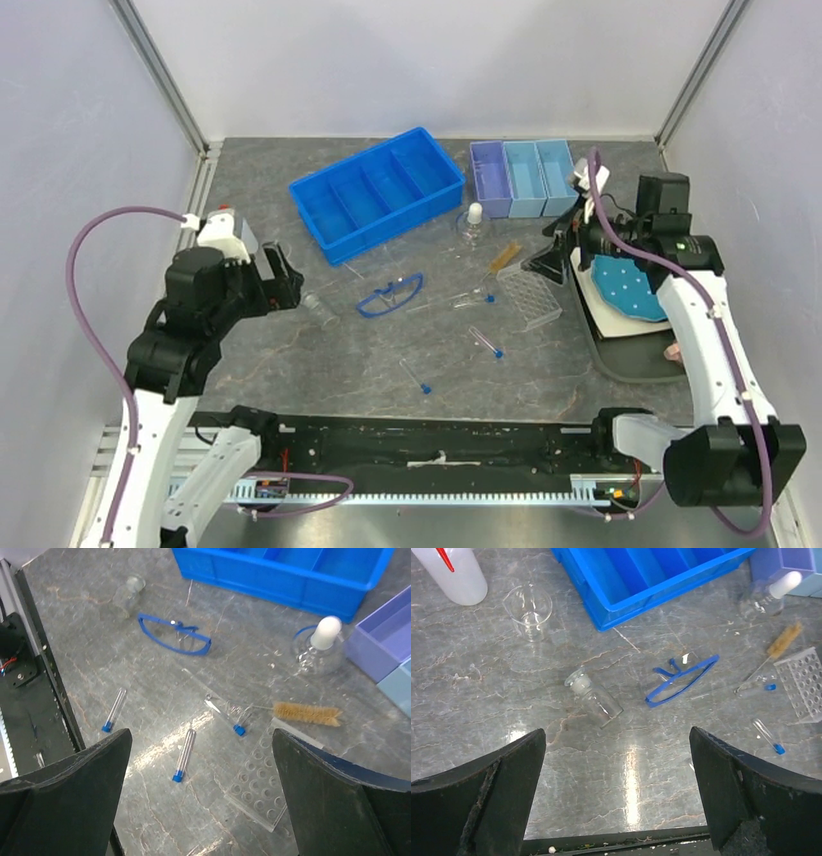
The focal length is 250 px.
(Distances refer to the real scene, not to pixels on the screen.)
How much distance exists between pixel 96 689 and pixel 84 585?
0.274 metres

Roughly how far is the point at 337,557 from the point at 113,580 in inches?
18.05

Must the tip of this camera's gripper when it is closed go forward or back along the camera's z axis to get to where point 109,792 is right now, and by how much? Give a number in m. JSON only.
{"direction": "back", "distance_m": 0.031}

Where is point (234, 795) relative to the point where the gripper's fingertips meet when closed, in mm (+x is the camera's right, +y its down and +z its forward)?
(46, 115, 217)

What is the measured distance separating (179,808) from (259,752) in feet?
0.481

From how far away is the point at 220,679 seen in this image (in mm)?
429

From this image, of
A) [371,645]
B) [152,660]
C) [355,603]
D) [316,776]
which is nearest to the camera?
[316,776]

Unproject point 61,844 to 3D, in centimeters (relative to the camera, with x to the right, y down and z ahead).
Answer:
(-4.5, 4.5, 7.8)

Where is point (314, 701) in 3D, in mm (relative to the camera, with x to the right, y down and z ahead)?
(171, -2, 386)

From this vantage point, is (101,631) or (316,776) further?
(101,631)

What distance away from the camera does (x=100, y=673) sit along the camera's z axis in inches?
19.12

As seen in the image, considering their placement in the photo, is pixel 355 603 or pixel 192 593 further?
pixel 192 593

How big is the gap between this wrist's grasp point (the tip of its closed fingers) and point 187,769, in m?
0.260

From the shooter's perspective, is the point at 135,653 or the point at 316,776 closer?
the point at 316,776

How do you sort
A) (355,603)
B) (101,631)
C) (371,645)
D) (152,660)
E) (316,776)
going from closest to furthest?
1. (316,776)
2. (371,645)
3. (355,603)
4. (152,660)
5. (101,631)

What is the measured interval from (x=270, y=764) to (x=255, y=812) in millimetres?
73

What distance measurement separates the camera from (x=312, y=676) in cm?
39.9

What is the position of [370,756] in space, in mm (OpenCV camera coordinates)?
(231, 75, 347)

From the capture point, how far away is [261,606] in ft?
1.497

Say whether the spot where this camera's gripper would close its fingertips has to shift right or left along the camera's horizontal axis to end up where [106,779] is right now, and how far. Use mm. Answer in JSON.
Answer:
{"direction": "left", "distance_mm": 42}

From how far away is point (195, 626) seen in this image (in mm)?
473

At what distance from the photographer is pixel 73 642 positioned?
0.526m

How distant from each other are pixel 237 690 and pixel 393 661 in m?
0.213

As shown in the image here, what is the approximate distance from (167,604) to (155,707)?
21.4cm

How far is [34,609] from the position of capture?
587 millimetres

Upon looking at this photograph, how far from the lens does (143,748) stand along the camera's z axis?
42.0cm

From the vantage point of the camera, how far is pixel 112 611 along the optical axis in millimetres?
529
